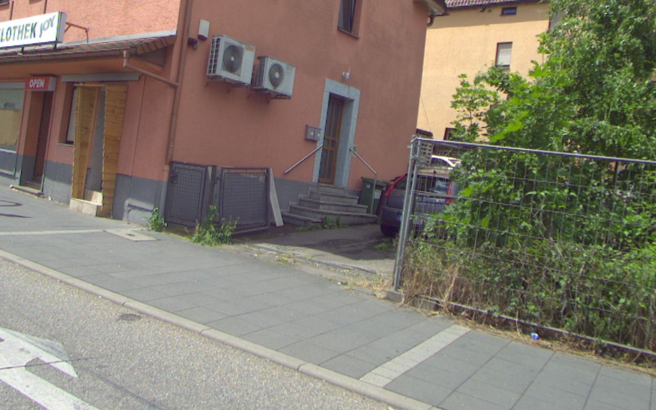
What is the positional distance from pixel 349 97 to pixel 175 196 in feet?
18.3

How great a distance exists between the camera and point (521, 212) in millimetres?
7163

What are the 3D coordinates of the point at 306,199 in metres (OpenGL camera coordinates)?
(-0.51, 0.13, -13.31)

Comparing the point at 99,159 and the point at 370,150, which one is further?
the point at 370,150

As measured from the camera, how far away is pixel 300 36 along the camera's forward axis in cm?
1279

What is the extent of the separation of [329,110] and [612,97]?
6861mm

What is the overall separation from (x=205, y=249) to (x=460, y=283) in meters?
3.95

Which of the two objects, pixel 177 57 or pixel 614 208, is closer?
pixel 614 208

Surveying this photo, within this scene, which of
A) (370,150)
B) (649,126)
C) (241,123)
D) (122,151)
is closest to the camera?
(649,126)

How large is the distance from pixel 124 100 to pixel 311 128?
4.28 m

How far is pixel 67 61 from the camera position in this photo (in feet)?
36.6

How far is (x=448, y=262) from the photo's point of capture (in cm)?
762

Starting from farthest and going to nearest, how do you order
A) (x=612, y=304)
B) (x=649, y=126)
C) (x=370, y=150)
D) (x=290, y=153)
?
(x=370, y=150), (x=290, y=153), (x=649, y=126), (x=612, y=304)

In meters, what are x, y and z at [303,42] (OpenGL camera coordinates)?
(-0.55, 3.47, -12.89)

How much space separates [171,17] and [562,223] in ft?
23.8

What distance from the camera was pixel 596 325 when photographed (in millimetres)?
6699

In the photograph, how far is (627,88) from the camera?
809cm

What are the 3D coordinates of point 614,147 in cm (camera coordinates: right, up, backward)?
(375, 75, -821)

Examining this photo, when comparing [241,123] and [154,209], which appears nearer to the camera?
[154,209]

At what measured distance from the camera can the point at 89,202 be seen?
11.4m

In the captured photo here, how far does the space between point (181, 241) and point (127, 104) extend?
3.22 meters

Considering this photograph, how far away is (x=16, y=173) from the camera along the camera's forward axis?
1379 cm

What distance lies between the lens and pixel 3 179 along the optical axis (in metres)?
14.2
